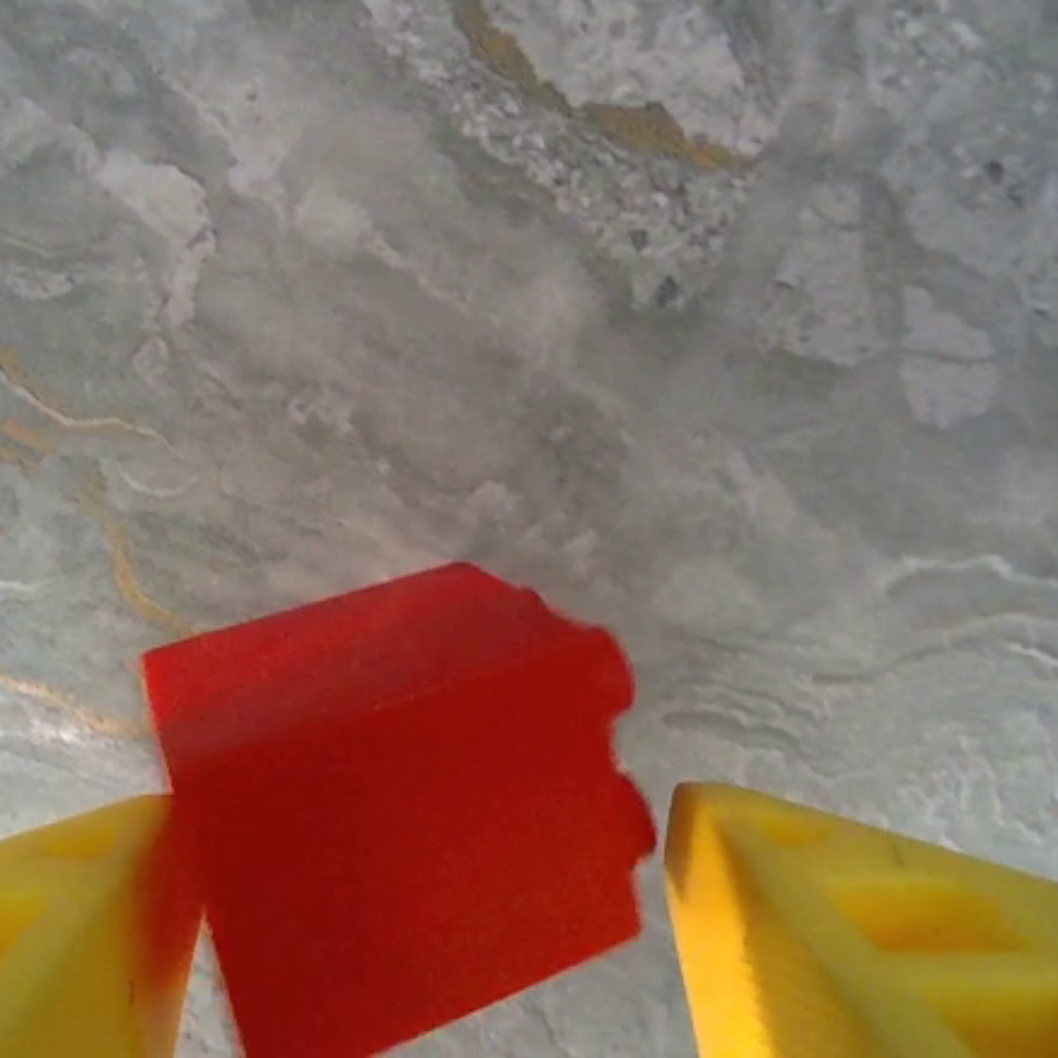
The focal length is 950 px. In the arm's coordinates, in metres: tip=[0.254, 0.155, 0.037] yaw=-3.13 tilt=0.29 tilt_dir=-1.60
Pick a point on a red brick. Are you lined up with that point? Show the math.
Red brick: at (387, 817)
Spot straight below the gripper: (436, 836)
Error right in the image ≈ -0.004 m
Error up in the image ≈ 0.008 m
Image right, in the arm's axes = (cos(yaw), sin(yaw)) = (cos(-3.13), sin(-3.13)) = (-1.000, -0.012)
Image up, in the arm's axes = (-sin(yaw), cos(yaw)) = (0.012, -1.000)
Move = error right × image right + error up × image up = -0.004 × (-1.000, -0.012) + 0.008 × (0.012, -1.000) = (0.004, -0.008) m
Target = tip + move = (0.254, 0.155) + (0.004, -0.008) = (0.258, 0.147) m
Distance to move = √(0.004² + (-0.008)²) = 0.009 m
Lined up (within 0.02 m)? 0.009 < 0.02, so yes
